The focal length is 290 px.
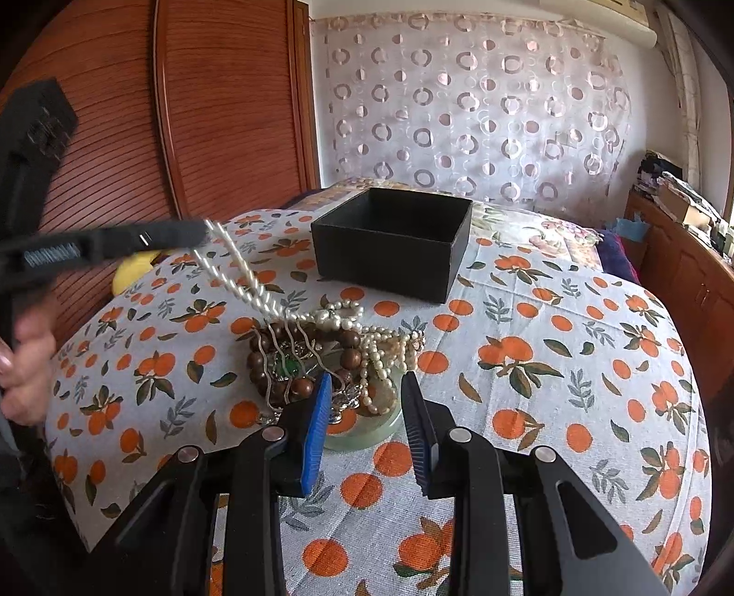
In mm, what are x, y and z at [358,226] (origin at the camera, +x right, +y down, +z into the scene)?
(-10, -81, 319)

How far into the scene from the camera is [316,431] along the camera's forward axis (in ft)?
0.269

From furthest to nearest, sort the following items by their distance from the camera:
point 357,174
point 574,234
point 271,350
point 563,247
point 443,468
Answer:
point 357,174, point 574,234, point 563,247, point 271,350, point 443,468

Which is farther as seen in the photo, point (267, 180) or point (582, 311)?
point (267, 180)

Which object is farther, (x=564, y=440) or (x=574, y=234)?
(x=574, y=234)

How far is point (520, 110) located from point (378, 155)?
1147 millimetres

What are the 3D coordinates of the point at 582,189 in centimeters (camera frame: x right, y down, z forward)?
(152.1, -79.0, 147.9)

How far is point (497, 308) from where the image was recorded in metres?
0.229

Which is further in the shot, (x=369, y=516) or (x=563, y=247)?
(x=563, y=247)

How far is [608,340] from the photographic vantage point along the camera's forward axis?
185 millimetres

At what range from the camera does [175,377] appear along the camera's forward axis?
0.594 feet

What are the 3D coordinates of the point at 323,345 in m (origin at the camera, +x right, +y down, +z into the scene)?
(-0.028, 0.031, 0.183)

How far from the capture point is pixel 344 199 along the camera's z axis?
1219 mm

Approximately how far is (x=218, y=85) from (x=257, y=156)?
37.5cm

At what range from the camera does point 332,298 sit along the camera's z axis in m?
0.252

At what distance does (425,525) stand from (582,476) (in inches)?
3.83

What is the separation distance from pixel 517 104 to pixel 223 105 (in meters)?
1.765

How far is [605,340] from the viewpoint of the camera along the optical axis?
0.609 ft

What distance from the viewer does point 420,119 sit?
1759mm

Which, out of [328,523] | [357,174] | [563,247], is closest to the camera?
[328,523]

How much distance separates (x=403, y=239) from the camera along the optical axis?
0.215m

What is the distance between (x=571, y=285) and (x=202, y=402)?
35.9 centimetres

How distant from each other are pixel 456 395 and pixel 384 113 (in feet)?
7.264
